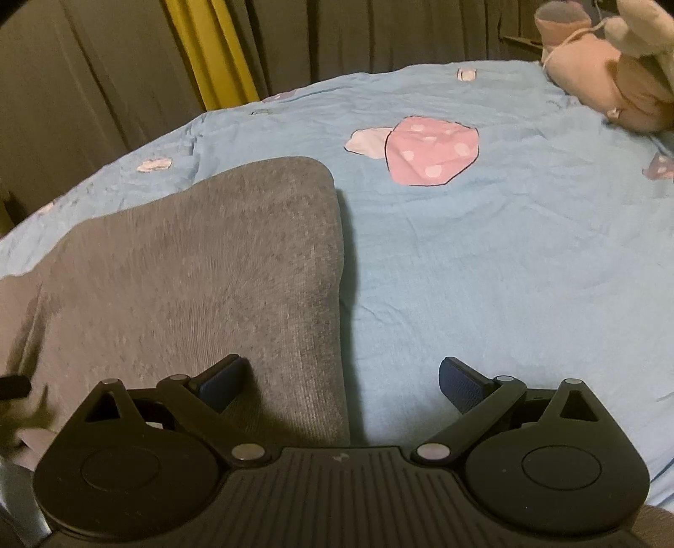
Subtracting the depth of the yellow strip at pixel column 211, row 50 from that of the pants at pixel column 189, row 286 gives -0.64 m.
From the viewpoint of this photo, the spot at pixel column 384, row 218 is 0.24 m away.
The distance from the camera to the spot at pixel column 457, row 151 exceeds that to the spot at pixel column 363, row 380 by 0.11 m.
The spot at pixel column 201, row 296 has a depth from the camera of 0.17 m.
